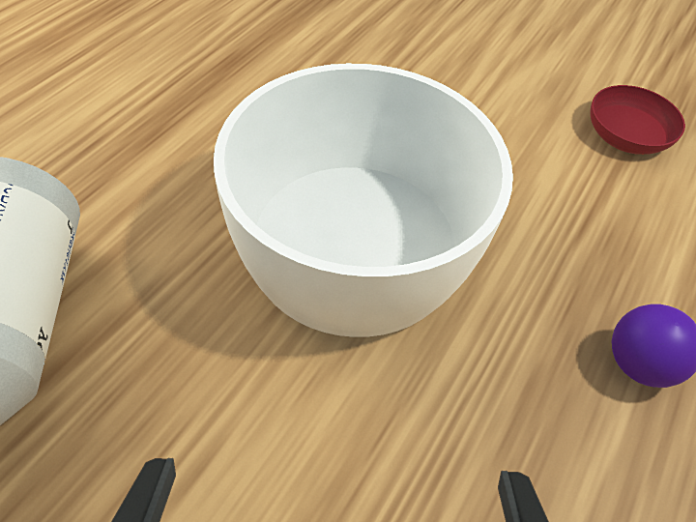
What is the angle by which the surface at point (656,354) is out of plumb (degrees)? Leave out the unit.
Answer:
40
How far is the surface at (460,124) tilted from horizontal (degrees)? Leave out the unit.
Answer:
88
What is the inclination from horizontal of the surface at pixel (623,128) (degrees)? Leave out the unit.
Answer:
0
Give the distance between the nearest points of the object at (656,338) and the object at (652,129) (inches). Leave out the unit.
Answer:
5.1
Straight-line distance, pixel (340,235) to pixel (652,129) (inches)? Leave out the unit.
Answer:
9.3
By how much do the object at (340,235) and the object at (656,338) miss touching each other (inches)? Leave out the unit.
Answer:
2.9
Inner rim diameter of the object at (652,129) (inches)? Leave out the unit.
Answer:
2.3
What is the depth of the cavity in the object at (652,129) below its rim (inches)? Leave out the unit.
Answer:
0.5
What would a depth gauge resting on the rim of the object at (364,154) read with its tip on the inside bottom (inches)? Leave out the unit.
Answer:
2.5
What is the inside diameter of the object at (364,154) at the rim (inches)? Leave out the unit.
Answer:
5.1
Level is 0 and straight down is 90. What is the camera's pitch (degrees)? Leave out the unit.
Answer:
53
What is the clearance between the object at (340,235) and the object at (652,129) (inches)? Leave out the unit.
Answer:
4.7
